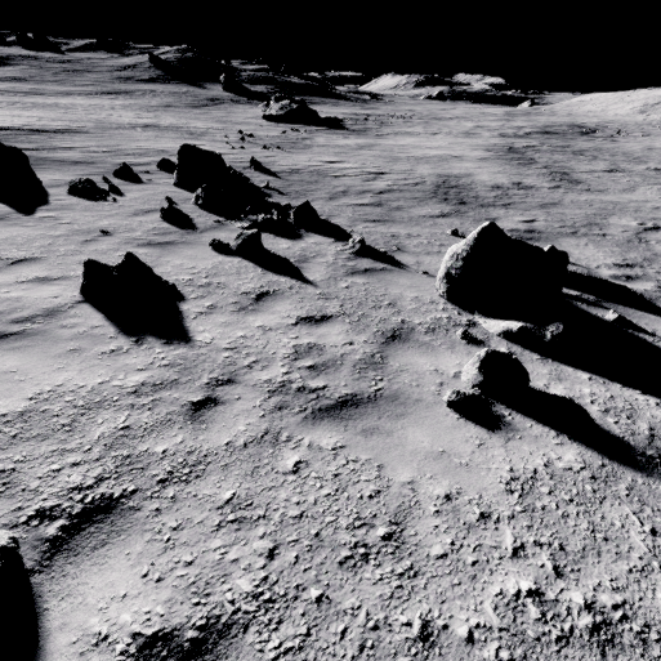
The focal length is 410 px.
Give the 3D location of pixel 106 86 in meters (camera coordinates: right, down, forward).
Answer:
(-34.36, -37.33, 60.03)

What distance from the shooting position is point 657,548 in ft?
9.95

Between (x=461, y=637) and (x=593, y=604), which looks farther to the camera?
(x=593, y=604)

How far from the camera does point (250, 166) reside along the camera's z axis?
55.6 ft

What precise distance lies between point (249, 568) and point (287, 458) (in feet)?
3.09

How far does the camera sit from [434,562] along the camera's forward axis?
107 inches

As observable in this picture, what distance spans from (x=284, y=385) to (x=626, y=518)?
2.99 meters

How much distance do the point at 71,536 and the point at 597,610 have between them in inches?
125

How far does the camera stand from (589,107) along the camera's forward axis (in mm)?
72761

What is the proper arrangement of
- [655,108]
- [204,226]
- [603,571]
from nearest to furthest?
[603,571]
[204,226]
[655,108]

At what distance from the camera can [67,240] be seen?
769 cm

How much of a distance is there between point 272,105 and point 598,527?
159ft

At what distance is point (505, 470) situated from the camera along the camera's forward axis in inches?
139

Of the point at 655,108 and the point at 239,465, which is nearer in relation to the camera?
the point at 239,465

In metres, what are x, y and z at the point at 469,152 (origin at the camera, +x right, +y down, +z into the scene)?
(9.05, -11.64, 26.73)

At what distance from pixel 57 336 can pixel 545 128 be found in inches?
2213

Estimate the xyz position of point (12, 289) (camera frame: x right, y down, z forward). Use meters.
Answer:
(-4.50, -0.59, 5.63)

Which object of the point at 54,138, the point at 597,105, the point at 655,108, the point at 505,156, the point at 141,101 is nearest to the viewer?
the point at 54,138

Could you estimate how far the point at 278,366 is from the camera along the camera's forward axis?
4580 millimetres

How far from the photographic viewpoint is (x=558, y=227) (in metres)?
12.3

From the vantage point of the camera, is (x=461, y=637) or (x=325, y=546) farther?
(x=325, y=546)

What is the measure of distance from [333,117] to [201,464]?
1986 inches

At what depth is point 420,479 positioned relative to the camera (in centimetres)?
333
